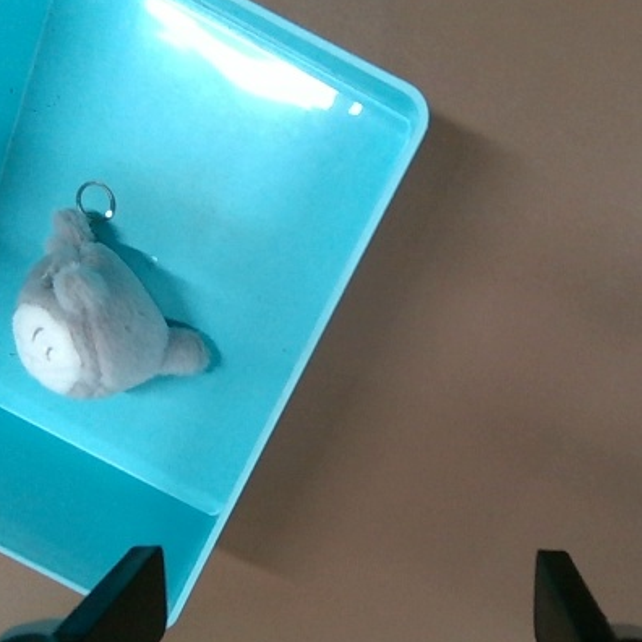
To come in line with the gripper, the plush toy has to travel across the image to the right.
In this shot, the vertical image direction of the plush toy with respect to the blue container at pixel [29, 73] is down.
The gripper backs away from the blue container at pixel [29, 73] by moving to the right.
